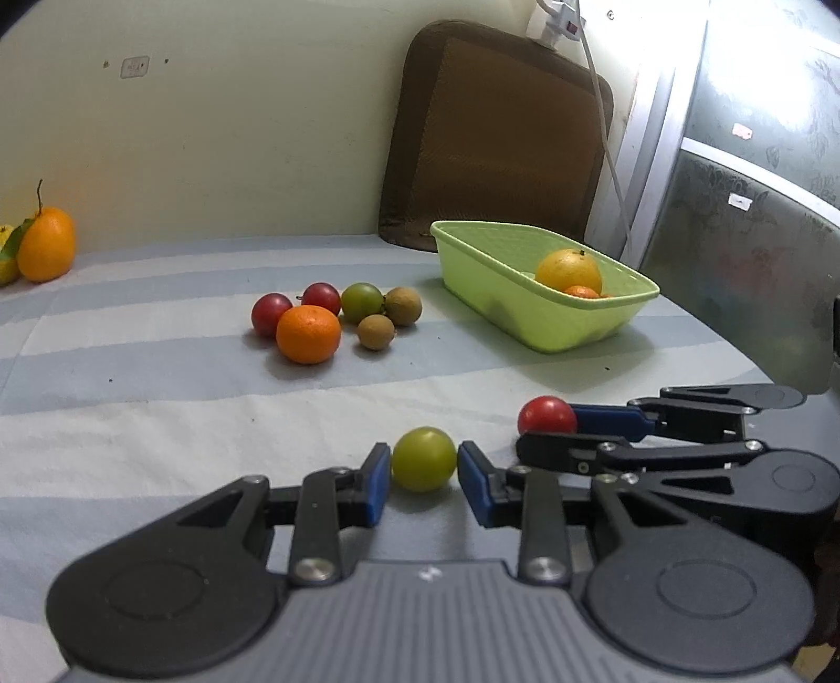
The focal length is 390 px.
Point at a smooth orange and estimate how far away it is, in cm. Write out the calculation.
Location: (307, 330)
Endpoints: (276, 330), (340, 339)
Span in the image = √((340 − 276)² + (339 − 330)²) = 65 px
True span ≈ 3.7 cm
Depth = focal length × true span ÷ span in the image = 390 × 3.7 ÷ 65 = 22.2 cm
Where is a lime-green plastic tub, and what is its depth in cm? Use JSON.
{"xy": [488, 261], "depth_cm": 26.9}
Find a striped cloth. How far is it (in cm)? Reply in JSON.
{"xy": [141, 394], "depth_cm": 17.0}
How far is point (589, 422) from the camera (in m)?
0.190
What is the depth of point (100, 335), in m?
0.199
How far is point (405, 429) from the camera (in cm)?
19.4
